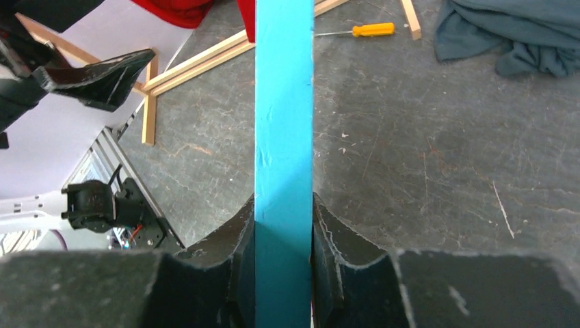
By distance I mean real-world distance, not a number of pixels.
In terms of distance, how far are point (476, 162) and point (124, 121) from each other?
0.81m

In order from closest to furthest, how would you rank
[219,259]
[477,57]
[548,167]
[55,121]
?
[219,259], [548,167], [477,57], [55,121]

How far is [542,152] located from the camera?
35.1 centimetres

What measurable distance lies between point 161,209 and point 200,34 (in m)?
0.42

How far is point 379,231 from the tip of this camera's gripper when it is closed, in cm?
30.5

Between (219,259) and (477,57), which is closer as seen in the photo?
(219,259)

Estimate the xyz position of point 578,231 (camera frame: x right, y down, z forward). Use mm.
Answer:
(316, 73, 319)

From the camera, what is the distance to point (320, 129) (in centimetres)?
49.7

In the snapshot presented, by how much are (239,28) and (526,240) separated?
24.90 inches

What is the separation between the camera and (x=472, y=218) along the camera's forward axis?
1.202 feet

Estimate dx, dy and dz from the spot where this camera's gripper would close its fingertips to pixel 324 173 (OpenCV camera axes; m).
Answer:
(0.059, -0.004, 0.325)

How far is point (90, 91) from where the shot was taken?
1.002ft

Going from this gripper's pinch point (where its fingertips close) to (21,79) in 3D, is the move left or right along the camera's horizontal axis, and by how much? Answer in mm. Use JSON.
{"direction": "left", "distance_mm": 251}

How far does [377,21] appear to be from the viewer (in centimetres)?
49.7

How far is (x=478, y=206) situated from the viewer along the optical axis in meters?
0.37

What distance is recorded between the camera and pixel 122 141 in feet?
2.47

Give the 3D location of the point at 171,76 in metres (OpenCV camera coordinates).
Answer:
(-0.267, -0.201, 0.670)

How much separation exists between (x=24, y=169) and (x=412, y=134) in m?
0.90

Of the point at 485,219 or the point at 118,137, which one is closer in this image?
the point at 485,219

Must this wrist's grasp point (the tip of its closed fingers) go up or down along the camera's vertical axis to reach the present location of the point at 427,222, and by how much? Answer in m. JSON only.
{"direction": "down", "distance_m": 0.059}

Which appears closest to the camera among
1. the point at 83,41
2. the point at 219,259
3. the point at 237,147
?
the point at 219,259

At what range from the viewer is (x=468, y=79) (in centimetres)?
40.9

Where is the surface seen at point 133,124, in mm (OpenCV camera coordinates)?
(-396, -105, 749)

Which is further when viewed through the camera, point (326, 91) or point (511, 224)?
point (326, 91)

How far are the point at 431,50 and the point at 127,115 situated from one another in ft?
2.43

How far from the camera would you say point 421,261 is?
0.03 meters

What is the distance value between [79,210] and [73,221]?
23 millimetres
